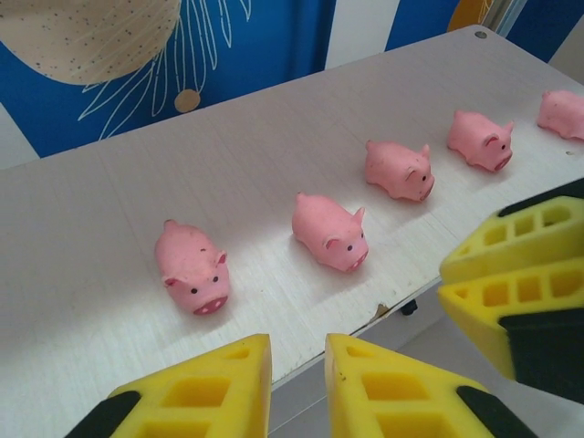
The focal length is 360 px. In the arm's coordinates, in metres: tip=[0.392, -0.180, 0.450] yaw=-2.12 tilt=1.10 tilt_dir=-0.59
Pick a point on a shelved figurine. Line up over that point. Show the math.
Shelved figurine: pixel (560, 116)
Going straight down, the gripper lands at: (284, 410)
Offset right in the picture: about 0.212 m
Offset up in the picture: about 0.201 m
Picture right, in the arm's axes = (cos(yaw), sin(yaw)) = (cos(-2.12), sin(-2.12)) = (-0.522, -0.853)
Picture up, in the arm's axes = (-sin(yaw), cos(yaw)) = (0.853, -0.522)
Move = offset right * picture right + offset up * picture up = 0.212 * (-0.522, -0.853) + 0.201 * (0.853, -0.522) = (0.061, -0.286) m
Target = tip + move = (0.392, -0.180) + (0.061, -0.286) = (0.453, -0.466) m
Length of the move = sqrt(0.061^2 + (-0.286)^2) = 0.292 m
Lined up already (within 0.02 m)? 0.292 >= 0.02, so no
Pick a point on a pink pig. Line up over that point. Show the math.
Pink pig: pixel (331, 232)
Going straight down, the gripper lands at: (284, 410)
Offset right in the picture: about 0.023 m
Offset up in the picture: about 0.080 m
Picture right, in the arm's axes = (cos(yaw), sin(yaw)) = (cos(-2.12), sin(-2.12)) = (-0.522, -0.853)
Picture up, in the arm's axes = (-sin(yaw), cos(yaw)) = (0.853, -0.522)
Move = offset right * picture right + offset up * picture up = 0.023 * (-0.522, -0.853) + 0.080 * (0.853, -0.522) = (0.056, -0.061) m
Target = tip + move = (0.392, -0.180) + (0.056, -0.061) = (0.448, -0.241) m
Length of the move = sqrt(0.056^2 + (-0.061)^2) = 0.083 m
Lined up already (within 0.02 m)? 0.083 >= 0.02, so no
